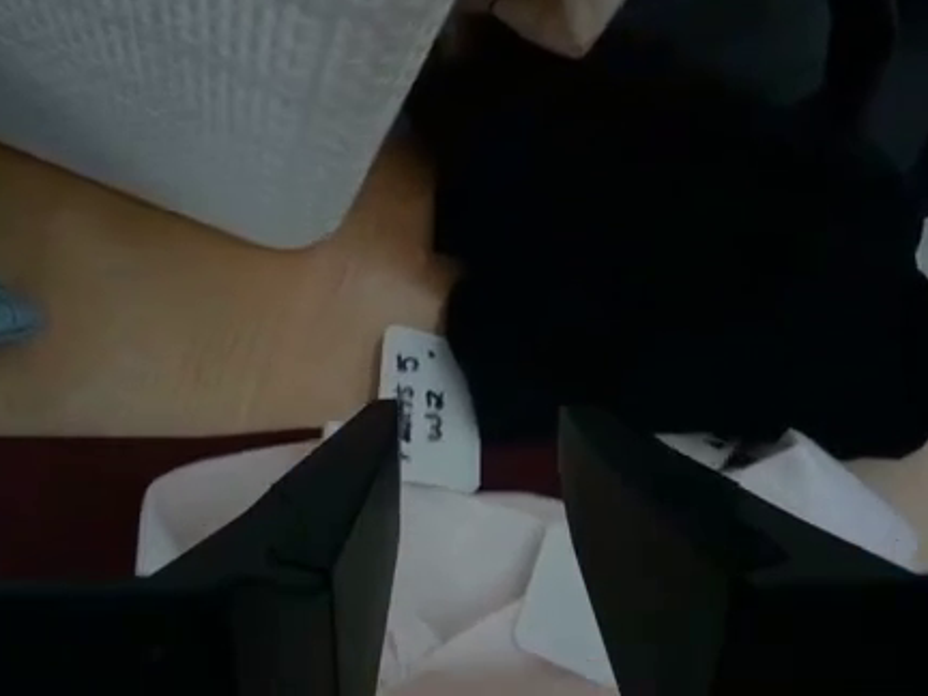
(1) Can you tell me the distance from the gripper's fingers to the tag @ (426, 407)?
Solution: I'd put it at 10.8 centimeters.
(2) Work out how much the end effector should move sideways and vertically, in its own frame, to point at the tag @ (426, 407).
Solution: Go 0.9 centimeters left and 4.5 centimeters down.
